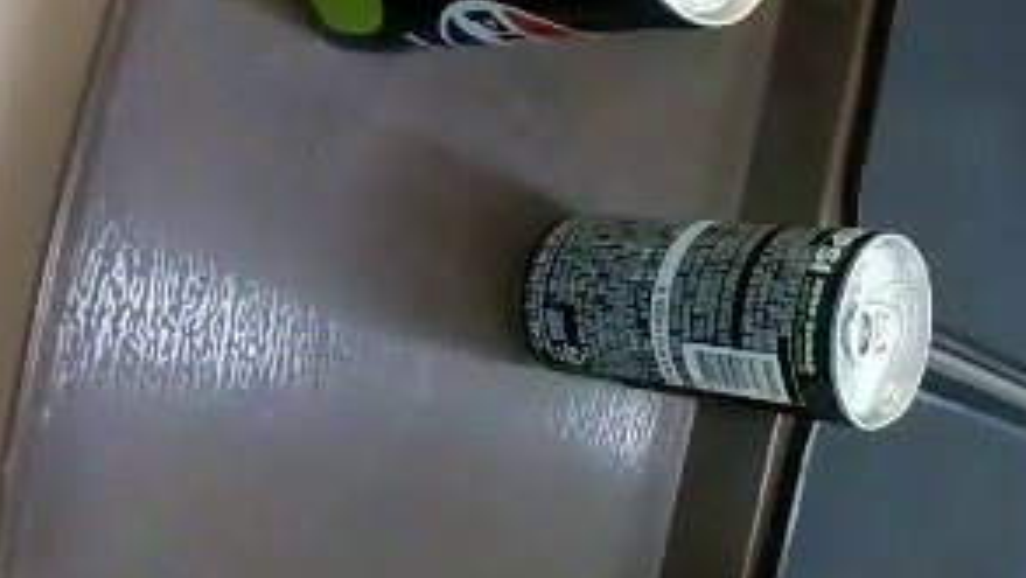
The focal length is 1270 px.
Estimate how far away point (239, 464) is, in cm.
31.8
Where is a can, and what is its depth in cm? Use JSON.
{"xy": [800, 320], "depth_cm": 31.1}
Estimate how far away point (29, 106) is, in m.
0.255
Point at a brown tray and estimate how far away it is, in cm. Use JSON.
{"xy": [295, 471], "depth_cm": 33.2}
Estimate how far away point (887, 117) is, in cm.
54.1
